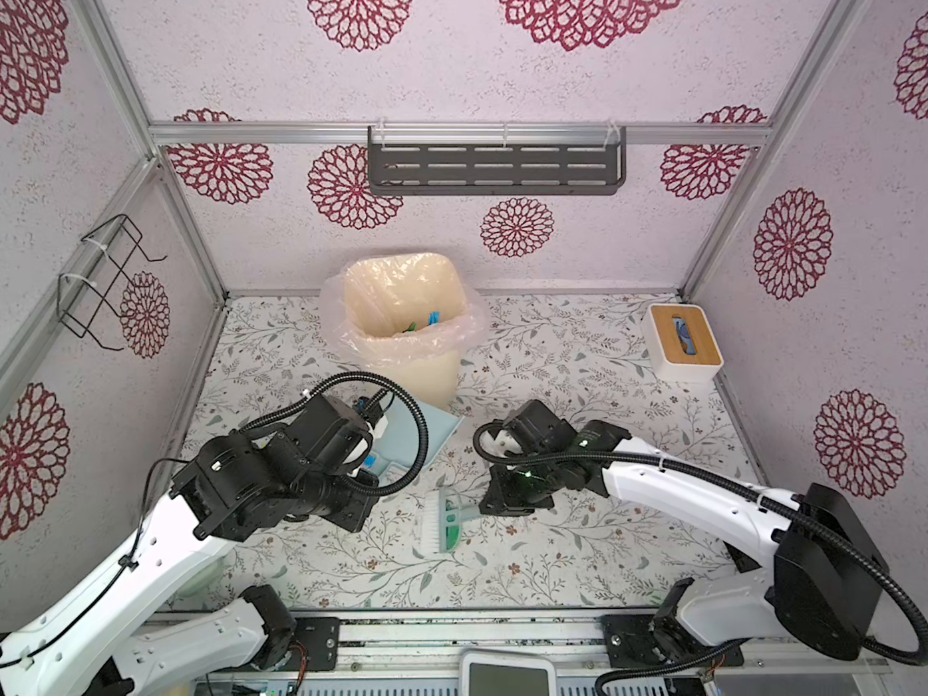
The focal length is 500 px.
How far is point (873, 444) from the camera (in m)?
0.77
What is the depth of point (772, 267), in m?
0.99
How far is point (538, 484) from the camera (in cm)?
68.7
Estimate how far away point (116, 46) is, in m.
0.82
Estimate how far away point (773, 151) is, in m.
0.96
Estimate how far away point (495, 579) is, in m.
0.82
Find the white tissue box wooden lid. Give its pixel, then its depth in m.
(683, 343), 1.111 m
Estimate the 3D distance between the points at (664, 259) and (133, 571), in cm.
120.9
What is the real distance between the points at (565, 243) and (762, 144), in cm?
41.9
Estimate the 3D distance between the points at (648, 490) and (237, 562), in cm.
67.3
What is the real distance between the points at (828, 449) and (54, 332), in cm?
124.7
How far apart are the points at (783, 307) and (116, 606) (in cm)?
113.0
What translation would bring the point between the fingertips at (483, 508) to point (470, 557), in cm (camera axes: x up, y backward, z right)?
-9.8, -4.2, -1.8
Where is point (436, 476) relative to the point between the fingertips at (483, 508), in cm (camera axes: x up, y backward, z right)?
1.5, -13.8, -7.5
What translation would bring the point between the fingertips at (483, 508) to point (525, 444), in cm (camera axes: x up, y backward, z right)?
13.1, 12.8, 4.4
